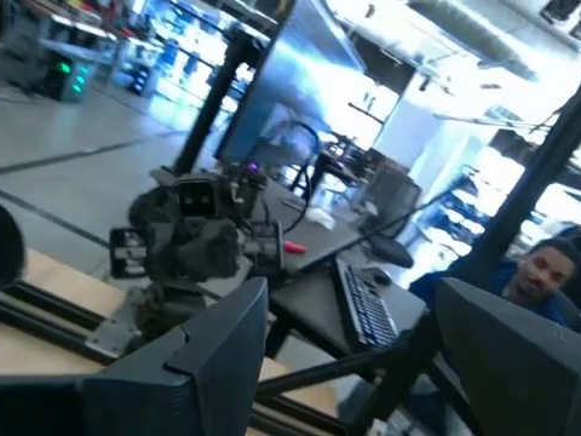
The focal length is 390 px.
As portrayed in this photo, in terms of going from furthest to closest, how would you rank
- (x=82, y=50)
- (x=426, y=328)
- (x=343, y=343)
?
(x=82, y=50), (x=343, y=343), (x=426, y=328)

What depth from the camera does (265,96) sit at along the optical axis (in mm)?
888

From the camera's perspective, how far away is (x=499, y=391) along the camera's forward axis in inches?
2.92

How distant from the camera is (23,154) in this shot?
304.9 cm

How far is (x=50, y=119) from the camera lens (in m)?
3.88

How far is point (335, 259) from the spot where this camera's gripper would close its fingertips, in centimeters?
107.1

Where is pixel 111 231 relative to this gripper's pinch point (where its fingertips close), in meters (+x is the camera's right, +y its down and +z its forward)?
(-0.205, -0.005, 0.317)

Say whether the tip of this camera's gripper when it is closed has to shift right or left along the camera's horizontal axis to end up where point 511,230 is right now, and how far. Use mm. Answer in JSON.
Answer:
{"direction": "right", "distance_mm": 281}

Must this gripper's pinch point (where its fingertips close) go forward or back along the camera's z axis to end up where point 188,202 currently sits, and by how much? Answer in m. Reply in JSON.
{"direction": "forward", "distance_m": 0.321}

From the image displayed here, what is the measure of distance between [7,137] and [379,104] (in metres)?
3.61

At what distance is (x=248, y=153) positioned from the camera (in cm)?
95.5

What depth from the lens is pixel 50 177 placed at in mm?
2934

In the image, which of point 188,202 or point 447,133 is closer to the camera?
point 188,202

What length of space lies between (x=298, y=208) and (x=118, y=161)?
298.7 cm

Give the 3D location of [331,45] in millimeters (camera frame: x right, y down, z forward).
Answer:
(108, -455, 1030)

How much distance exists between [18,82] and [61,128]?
85.3cm

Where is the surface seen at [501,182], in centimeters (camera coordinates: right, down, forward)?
(246.8, -41.8, 440.1)

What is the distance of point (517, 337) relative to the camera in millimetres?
68

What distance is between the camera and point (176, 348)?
68 mm

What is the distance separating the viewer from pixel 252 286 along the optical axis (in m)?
0.10

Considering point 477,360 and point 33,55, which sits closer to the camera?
point 477,360

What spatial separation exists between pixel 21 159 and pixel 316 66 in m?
2.81

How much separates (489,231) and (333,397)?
0.44 m

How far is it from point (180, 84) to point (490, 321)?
5456 mm

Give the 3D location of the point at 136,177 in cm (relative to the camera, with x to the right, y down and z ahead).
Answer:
(-137.1, -36.2, 360.3)

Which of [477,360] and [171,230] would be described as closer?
[477,360]

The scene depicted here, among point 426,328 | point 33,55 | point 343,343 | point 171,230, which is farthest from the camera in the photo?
point 33,55
